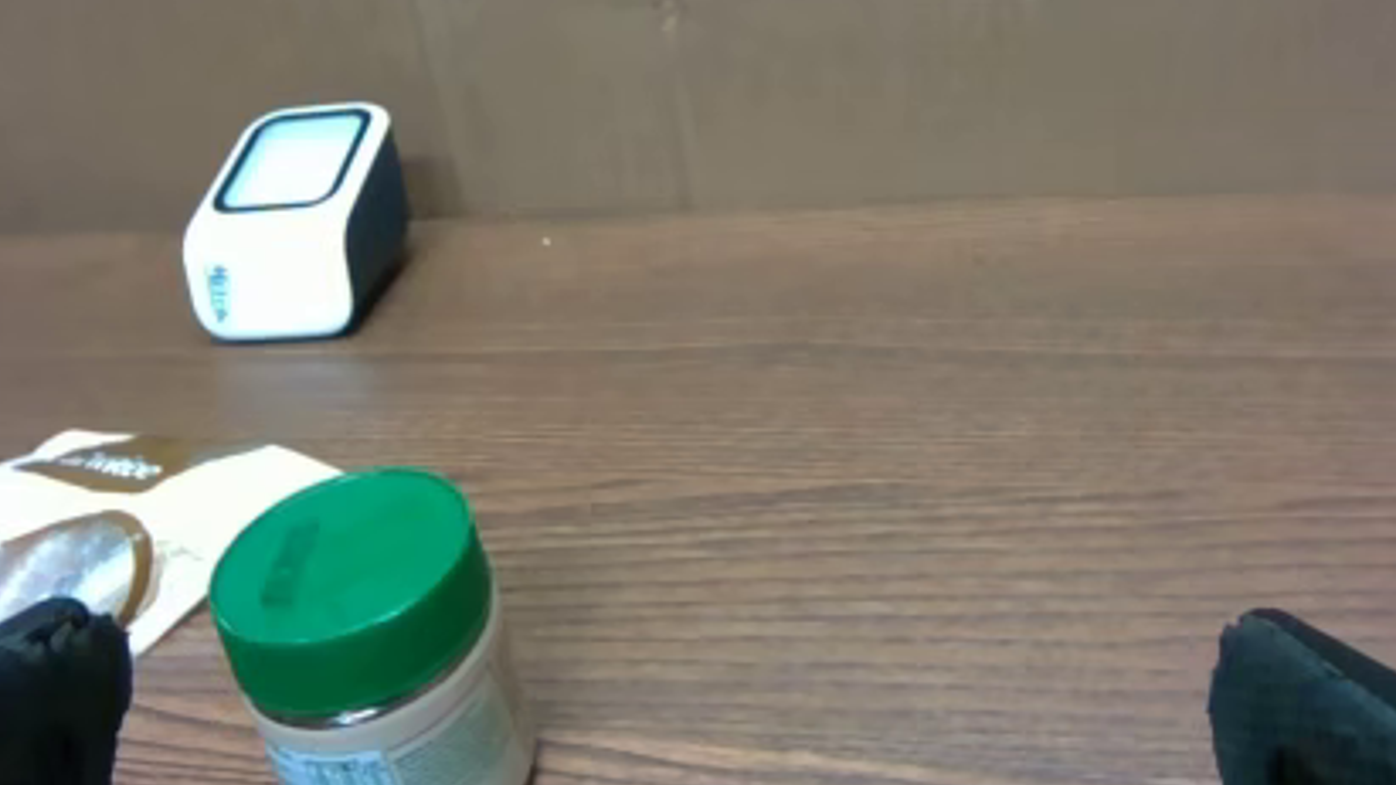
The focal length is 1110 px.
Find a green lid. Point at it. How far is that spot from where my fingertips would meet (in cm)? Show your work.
Where the fingertips would meet: pixel (687, 661), depth: about 9.5 cm
Green lid: pixel (348, 586), depth: about 26.3 cm
Ahead = object depth - fingertip depth = 26.3 - 9.5 = 16.8 cm
Right of the fingertips: about -8.1 cm
Down from the fingertips: about 4.4 cm
Total distance = sqrt(ahead^2 + right^2 + down^2) = sqrt(16.8^2 + (-8.1)^2 + 4.4^2) = 19.2 cm
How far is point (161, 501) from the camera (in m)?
0.448
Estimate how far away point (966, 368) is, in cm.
46.7
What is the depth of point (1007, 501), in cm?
38.8
